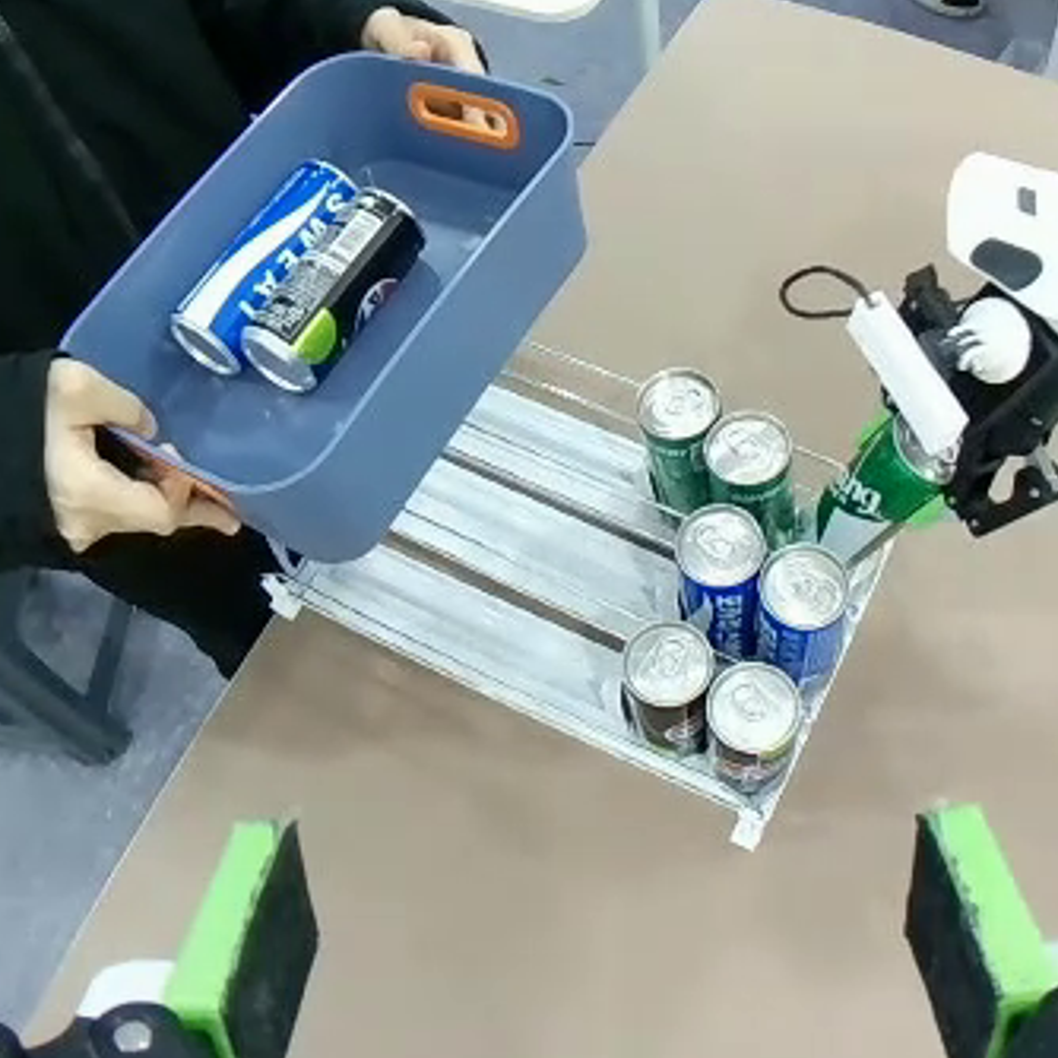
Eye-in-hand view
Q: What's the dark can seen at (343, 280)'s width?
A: about 5.2 cm
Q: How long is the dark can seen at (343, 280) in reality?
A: about 12.2 cm
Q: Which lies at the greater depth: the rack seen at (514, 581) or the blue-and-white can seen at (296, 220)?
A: the rack
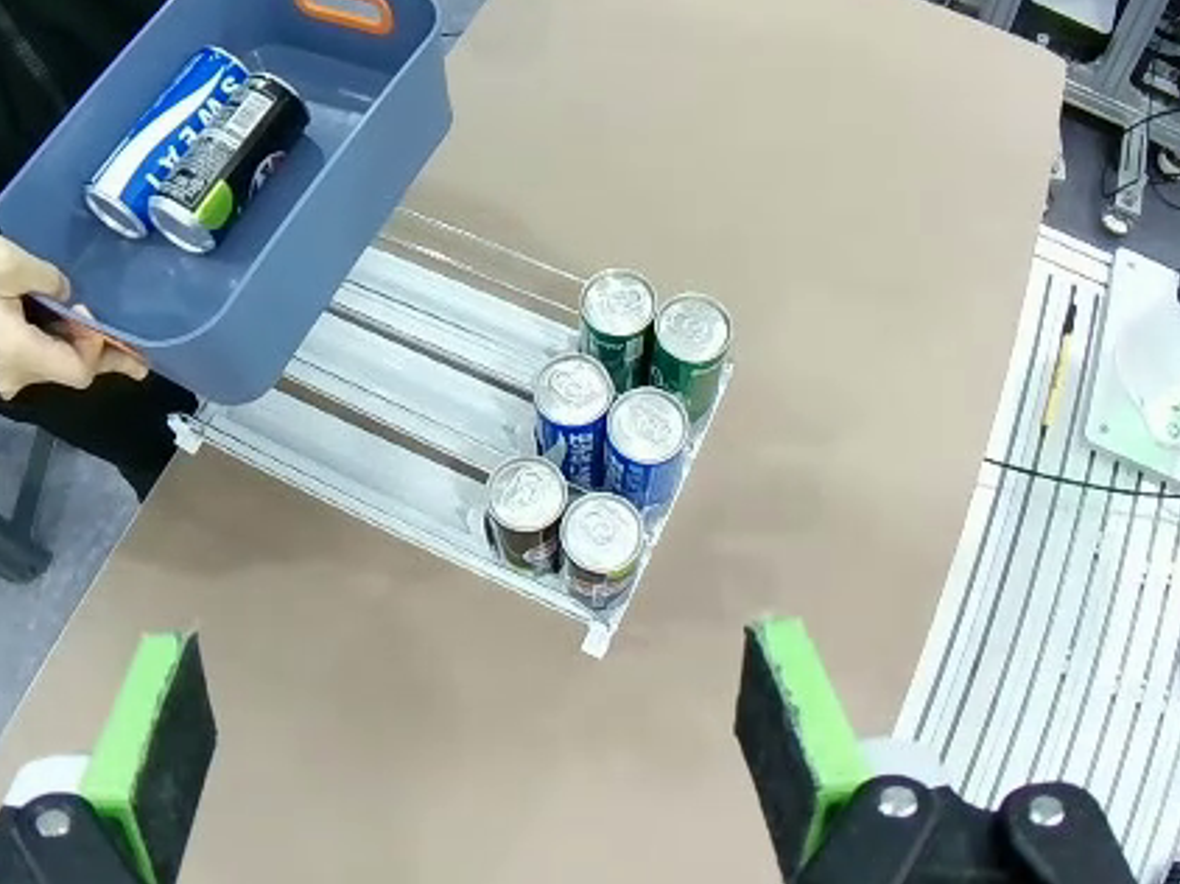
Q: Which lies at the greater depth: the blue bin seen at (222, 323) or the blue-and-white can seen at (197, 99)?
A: the blue-and-white can
